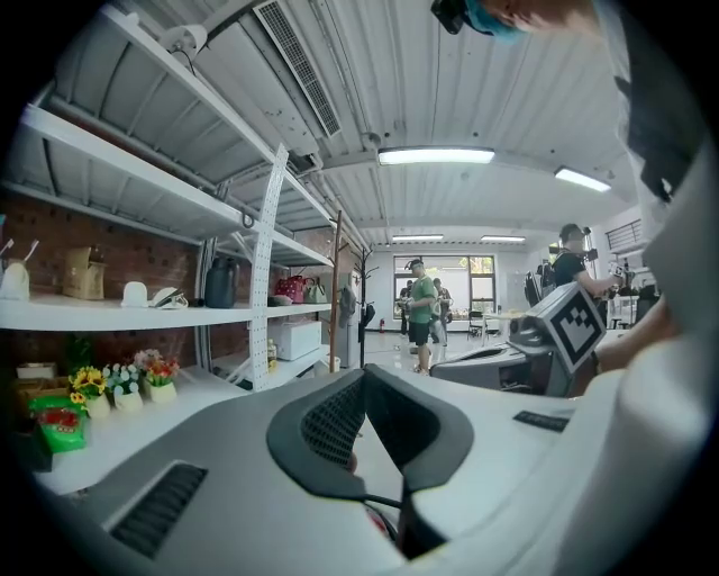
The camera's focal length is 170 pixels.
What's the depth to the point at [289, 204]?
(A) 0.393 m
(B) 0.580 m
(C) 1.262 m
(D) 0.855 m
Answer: (C)
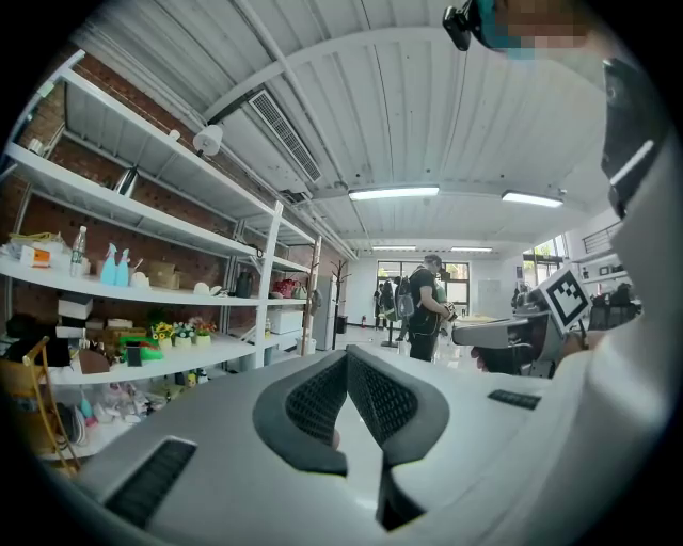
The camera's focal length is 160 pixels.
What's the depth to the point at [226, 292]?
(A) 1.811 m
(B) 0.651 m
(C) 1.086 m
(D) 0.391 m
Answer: (C)
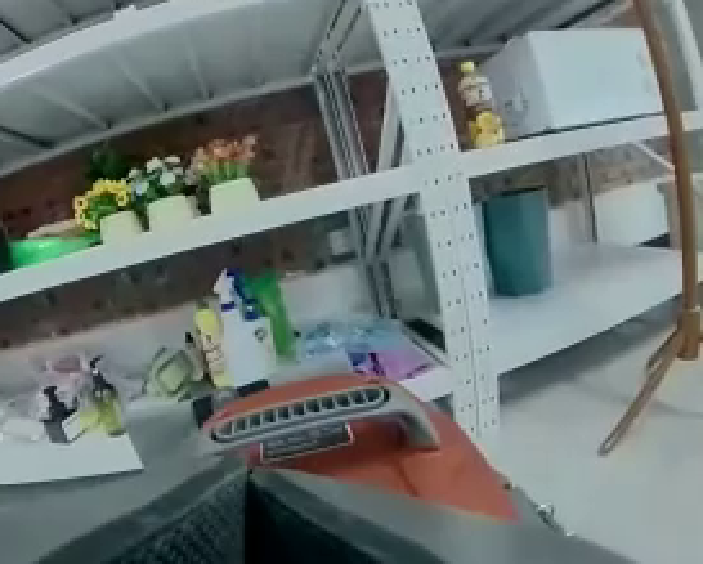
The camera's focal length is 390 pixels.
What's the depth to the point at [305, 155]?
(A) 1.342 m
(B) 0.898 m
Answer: (A)
